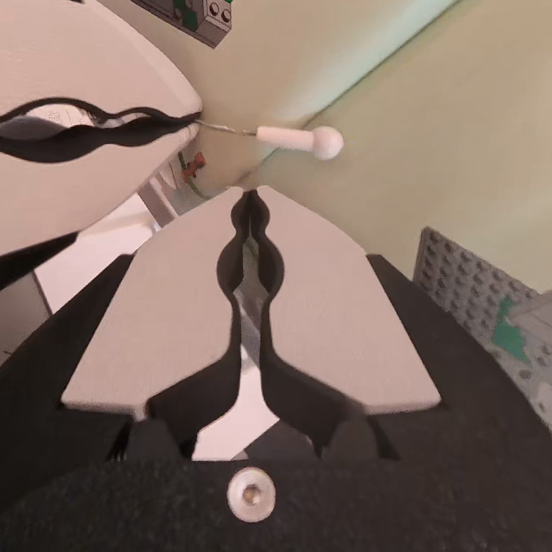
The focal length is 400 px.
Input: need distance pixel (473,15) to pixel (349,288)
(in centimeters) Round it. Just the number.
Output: 8
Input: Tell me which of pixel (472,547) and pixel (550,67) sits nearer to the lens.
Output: pixel (472,547)
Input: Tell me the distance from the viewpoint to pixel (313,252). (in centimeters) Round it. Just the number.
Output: 10
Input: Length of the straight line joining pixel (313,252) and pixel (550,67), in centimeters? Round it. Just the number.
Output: 7
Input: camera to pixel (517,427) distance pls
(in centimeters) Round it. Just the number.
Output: 7
